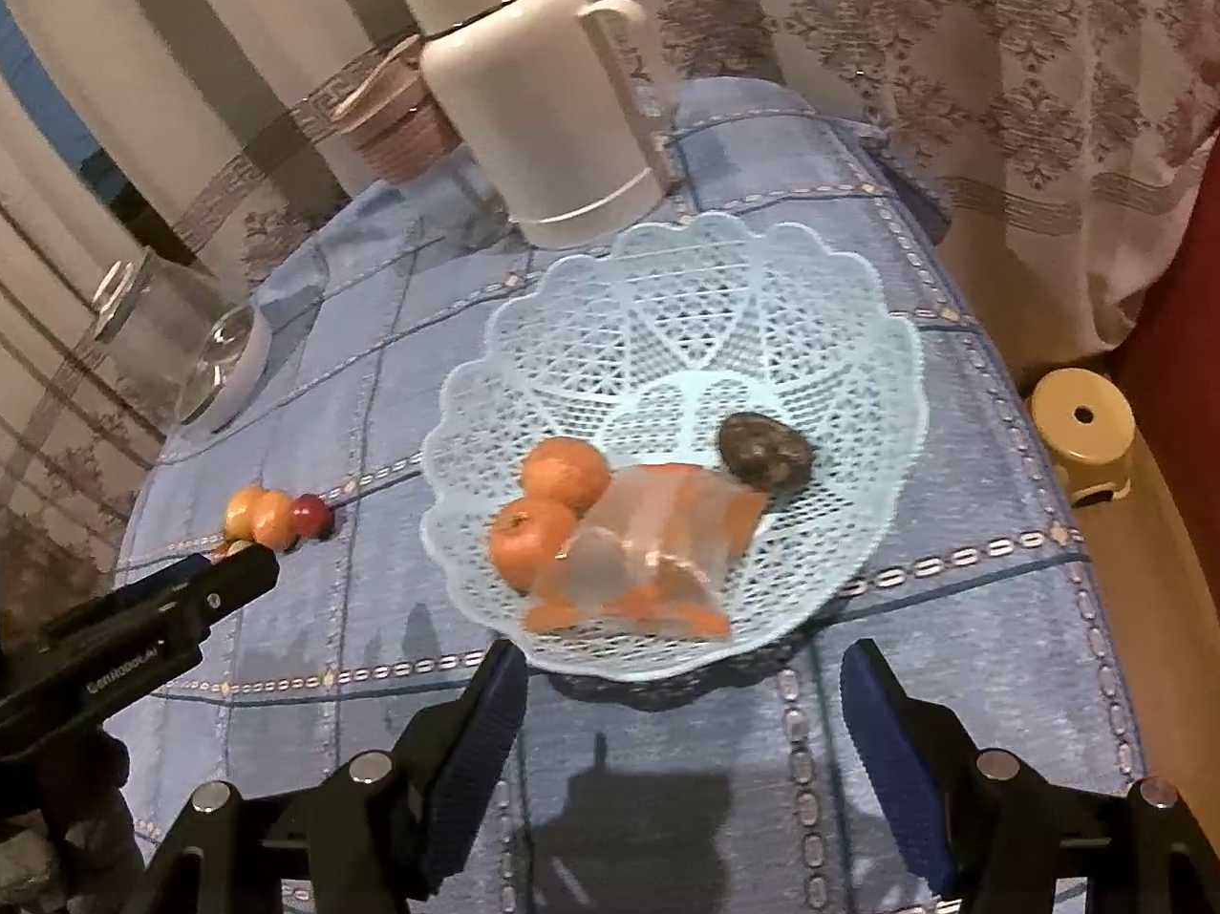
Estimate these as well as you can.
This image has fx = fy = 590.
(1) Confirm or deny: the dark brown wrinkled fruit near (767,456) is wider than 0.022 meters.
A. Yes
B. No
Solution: A
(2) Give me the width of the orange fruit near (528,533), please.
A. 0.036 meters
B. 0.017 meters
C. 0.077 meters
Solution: A
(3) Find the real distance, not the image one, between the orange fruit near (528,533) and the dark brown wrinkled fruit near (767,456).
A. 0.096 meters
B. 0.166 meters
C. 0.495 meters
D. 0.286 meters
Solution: A
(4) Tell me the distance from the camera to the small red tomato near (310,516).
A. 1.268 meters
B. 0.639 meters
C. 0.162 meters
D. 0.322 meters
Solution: D
